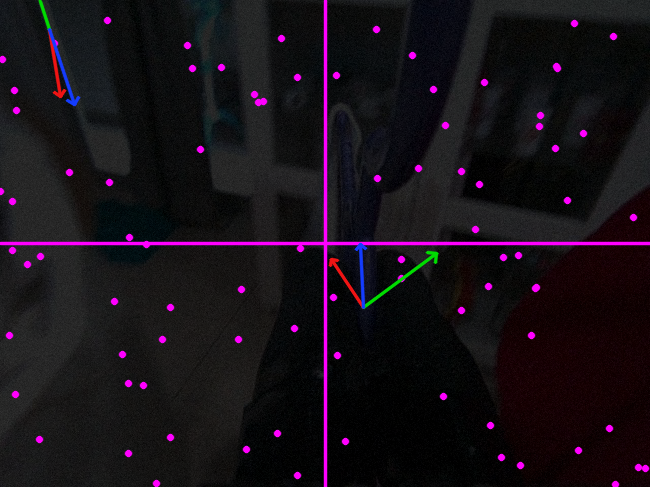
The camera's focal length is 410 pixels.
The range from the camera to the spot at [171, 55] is 102.8 cm.
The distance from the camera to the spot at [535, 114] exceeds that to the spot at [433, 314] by 59.2 cm.
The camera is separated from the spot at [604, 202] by 65.8 cm.
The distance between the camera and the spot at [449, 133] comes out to 68.4 cm.
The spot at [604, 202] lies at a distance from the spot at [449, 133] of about 27.0 cm.
